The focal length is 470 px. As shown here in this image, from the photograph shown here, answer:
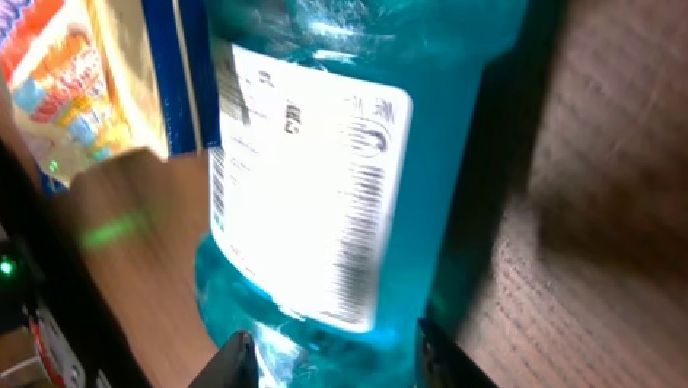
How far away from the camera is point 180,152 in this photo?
10.5 centimetres

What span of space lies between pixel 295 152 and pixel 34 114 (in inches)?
5.48

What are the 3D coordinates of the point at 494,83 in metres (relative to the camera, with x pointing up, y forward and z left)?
(0.023, 0.102, -0.032)

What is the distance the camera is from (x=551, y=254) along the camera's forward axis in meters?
0.105

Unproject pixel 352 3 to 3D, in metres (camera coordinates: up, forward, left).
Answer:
(0.032, 0.078, -0.001)

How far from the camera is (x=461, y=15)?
7.7 centimetres

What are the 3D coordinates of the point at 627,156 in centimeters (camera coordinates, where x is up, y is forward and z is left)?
(0.7, 9.1, -5.3)

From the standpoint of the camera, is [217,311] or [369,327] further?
[217,311]

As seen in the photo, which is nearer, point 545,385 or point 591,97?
point 591,97

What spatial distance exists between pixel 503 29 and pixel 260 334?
0.287 ft

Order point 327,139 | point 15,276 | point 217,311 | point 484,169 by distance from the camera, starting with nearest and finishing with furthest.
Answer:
point 327,139 → point 484,169 → point 217,311 → point 15,276

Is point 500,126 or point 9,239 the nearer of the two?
point 500,126

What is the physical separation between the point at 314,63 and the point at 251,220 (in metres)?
0.042

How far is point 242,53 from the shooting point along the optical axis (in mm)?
92

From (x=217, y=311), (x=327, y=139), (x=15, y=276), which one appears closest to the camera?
(x=327, y=139)

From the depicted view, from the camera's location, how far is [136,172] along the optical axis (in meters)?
0.226

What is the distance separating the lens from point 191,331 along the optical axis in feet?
0.779

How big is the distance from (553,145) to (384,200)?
0.123 ft

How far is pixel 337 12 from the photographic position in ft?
0.262

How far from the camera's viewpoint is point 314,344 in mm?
111

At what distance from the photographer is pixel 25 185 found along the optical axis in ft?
1.197

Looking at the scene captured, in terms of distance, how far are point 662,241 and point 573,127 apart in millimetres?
27

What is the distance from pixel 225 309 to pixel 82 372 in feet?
0.819
